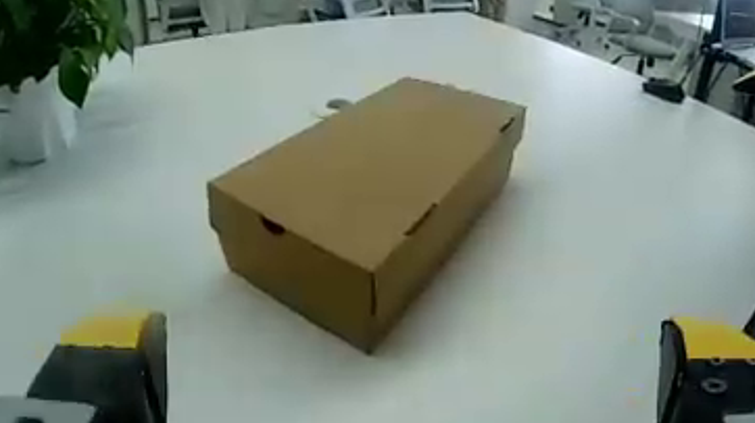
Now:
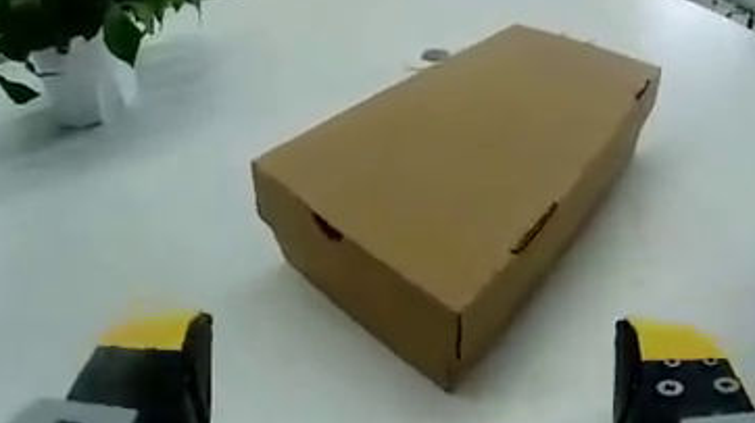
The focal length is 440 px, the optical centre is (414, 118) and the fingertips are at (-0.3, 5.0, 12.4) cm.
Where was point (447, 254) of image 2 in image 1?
[360, 236]
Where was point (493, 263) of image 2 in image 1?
[394, 240]
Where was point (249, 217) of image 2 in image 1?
[197, 234]
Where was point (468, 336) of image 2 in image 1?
[381, 300]
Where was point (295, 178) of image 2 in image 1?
[244, 192]
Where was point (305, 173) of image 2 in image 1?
[253, 189]
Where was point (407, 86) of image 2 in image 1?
[321, 127]
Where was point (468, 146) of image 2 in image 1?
[370, 169]
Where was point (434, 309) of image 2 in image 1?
[353, 273]
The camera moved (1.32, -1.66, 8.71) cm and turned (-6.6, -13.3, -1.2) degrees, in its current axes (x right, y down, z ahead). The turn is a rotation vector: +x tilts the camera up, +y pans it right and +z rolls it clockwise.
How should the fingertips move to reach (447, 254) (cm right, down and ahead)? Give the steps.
Match in image 1: (360, 236)
Lens distortion: small
Without the rotation = (360, 236) rotated by (6.6, 13.3, 1.2) degrees = (461, 183)
Shift in y = 183 - 254 = -71 px
Pixels from centre = 183 - 118 = 65 px
Depth = (focal length * move down - pixels from centre * move ahead) / shift = (440 * (-1.66) - 65 * 8.71) / (-71) = (-730.4 - 566.15) / (-71) = -1296.55 / (-71) = 18.3 cm
Right of the camera = (x - centre x) * depth / focal length = (447 - 414) * 18.3 / 440 = 1.4 cm
Down from the camera = (y - centre y) * depth / focal length = (254 - 118) * 18.3 / 440 = 5.7 cm
Offset = (right, down, depth) - fingertips = (1.4, 5.7, 18.3) - (-0.3, 5.0, 12.4) = (1.7, 0.7, 5.9) cm
Between the fingers? no
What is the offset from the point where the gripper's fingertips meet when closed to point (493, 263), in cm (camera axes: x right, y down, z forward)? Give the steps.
Match in image 1: (394, 240)
Lens distortion: small
Without the rotation = (394, 240) rotated by (6.6, 13.3, 1.2) degrees = (494, 189)
Shift in y = 189 - 263 = -74 px
Pixels from centre = 189 - 118 = 71 px
Depth = (focal length * move down - pixels from centre * move ahead) / shift = (440 * (-1.66) - 71 * 8.71) / (-74) = (-730.4 - 618.41) / (-74) = -1348.81 / (-74) = 18.2 cm
Right of the camera ≈ 3.4 cm
Down from the camera ≈ 6.3 cm
Offset = (right, down, depth) - fingertips = (3.4, 6.3, 18.2) - (-0.3, 5.0, 12.4) = (3.7, 1.3, 5.8) cm
Between the fingers? no
